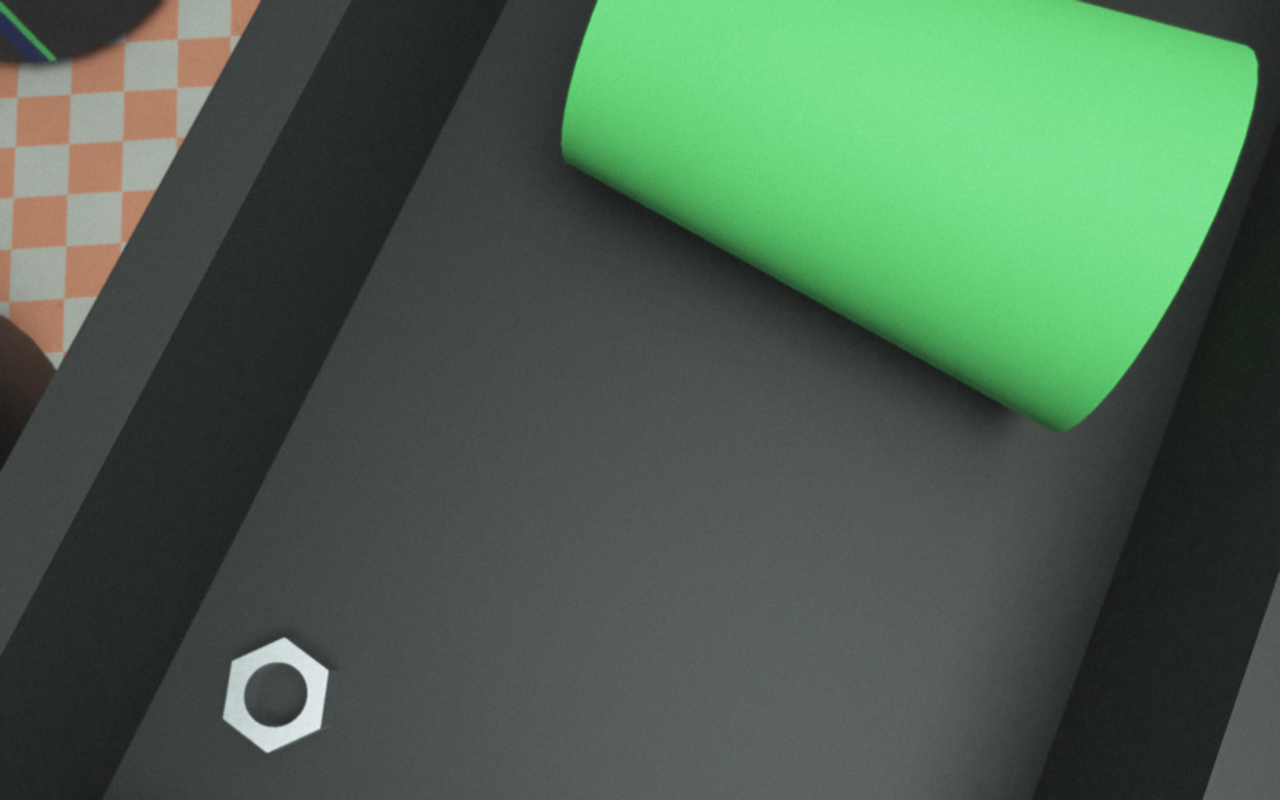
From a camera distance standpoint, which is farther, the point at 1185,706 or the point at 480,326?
the point at 480,326

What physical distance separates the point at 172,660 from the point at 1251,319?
9.00 inches

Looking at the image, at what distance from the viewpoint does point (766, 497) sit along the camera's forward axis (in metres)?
0.265

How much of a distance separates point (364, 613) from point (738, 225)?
0.368ft

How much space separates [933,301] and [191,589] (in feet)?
0.511

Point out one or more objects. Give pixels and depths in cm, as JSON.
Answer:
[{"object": "nut", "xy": [249, 684], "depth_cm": 24.9}]

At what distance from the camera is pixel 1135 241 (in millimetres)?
200

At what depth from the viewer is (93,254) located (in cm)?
27.8

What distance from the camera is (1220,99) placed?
202 mm

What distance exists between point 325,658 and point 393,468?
42mm

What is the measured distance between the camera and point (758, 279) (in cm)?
27.4

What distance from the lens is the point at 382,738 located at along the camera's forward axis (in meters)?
0.254

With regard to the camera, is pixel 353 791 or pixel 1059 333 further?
pixel 353 791

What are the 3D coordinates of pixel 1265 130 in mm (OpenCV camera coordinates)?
(141, -61, 282)

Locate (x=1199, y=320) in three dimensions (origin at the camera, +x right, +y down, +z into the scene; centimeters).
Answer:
(12.3, -1.7, 27.3)

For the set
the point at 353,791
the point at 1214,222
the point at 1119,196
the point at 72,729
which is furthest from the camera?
the point at 1214,222

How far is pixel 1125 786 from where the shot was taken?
0.211 metres

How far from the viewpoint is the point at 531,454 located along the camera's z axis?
266 millimetres
